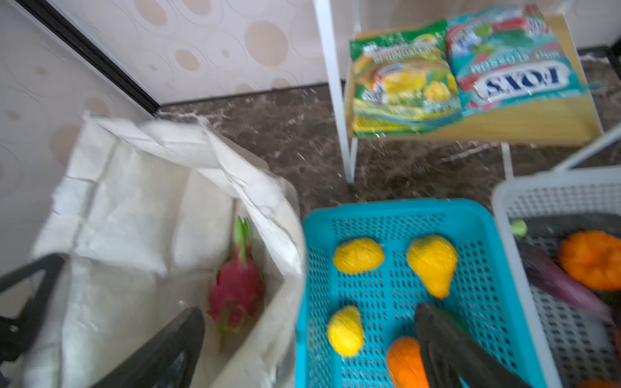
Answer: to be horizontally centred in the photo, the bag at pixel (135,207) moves right.
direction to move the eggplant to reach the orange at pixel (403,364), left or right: left
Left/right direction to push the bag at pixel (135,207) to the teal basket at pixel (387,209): right.
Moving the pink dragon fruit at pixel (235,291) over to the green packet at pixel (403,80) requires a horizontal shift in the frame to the right.
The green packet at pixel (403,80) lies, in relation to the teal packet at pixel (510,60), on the left side of it in the image.
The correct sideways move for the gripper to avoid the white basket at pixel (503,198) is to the left.
